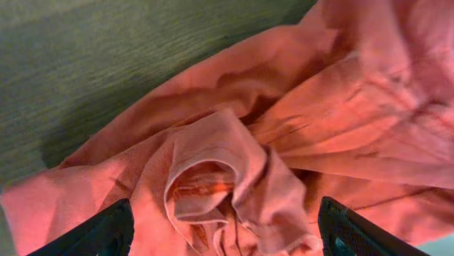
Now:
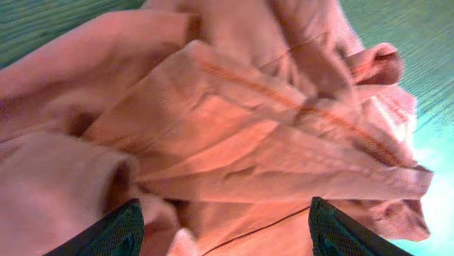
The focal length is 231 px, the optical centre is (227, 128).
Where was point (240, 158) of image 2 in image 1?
[369, 144]
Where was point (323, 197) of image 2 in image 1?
[431, 184]
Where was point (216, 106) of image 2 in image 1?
[360, 100]
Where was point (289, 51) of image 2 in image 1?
[411, 64]
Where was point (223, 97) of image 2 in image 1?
[365, 95]
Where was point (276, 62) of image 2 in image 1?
[401, 72]
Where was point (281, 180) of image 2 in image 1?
[398, 165]
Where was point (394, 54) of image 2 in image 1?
out of view
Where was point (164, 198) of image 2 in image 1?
[304, 168]
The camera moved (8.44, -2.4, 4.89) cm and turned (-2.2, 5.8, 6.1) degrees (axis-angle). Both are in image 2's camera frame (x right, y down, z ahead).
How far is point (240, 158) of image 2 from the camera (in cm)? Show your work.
In image 1: (369, 144)
Lens distortion: small
Without the rotation = (369, 144) rotated by (2.2, -5.8, -6.1) degrees = (339, 121)
Shift in x = 339 - 240 = 99 px
Pixels from centre = 339 - 227 = 112 px
Depth = (focal length * move right - pixels from centre * move ahead) / shift = (231 * 8.44 - 112 * 4.89) / 99 = (1949.64 - 547.68) / 99 = 1401.96 / 99 = 14.2 cm
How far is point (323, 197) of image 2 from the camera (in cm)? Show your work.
In image 1: (431, 184)
Lens distortion: small
Without the rotation = (431, 184) rotated by (2.2, -5.8, -6.1) degrees = (395, 152)
Shift in x = 395 - 323 = 72 px
Pixels from centre = 395 - 227 = 168 px
Depth = (focal length * move right - pixels from centre * move ahead) / shift = (231 * 8.44 - 168 * 4.89) / 72 = (1949.64 - 821.52) / 72 = 1128.12 / 72 = 15.7 cm
